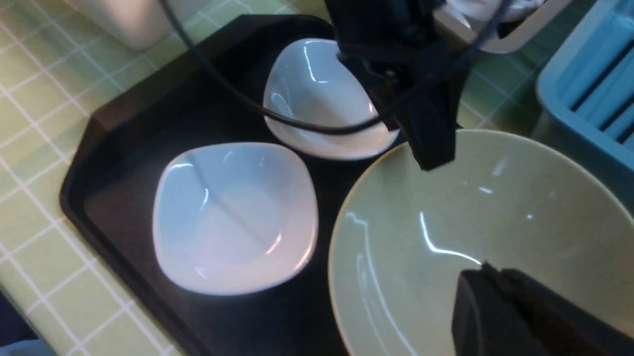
1. Determine whether the point at [352, 297] is located at a distance greater than 10 centimeters from the camera. Return a boolean.
true
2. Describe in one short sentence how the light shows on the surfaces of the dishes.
The dishes have a glossy finish with bright, curved reflections.
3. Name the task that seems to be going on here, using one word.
Sorting
4. Need the farther of the point at [333, 19] and the green bowl near [470, 212] from the camera.
green bowl near [470, 212]
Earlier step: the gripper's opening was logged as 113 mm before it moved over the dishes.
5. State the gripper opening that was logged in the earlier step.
113 mm
6. Has the point at [198, 119] got more than 20 centimeters of space between it and the camera? Return a boolean.
true
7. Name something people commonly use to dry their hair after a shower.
A towel
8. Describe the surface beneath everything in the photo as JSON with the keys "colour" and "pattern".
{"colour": "light green", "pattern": "grid of pale lines"}
9. The point at [331, 85] is how far from the camera (centimeters)? Leave out the unit.
44.5
